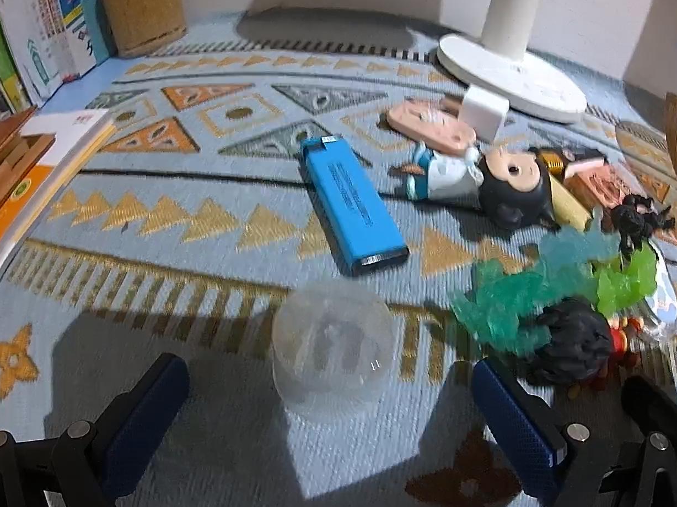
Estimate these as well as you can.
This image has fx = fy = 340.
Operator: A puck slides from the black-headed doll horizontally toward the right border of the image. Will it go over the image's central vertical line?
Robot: No
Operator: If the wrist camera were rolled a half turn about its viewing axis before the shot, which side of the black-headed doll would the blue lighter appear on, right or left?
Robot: Right
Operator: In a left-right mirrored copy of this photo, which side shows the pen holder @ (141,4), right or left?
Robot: Right
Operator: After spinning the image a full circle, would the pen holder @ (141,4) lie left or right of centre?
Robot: Left
